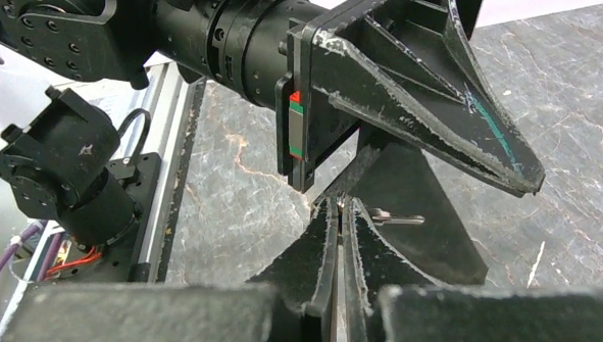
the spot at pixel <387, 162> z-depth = 207 mm
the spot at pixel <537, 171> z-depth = 128 mm
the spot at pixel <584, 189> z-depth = 373 mm
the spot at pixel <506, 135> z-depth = 137 mm
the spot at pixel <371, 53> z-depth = 156 mm
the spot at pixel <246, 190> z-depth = 470 mm
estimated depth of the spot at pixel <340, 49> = 139 mm
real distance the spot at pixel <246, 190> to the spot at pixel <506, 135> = 356 mm
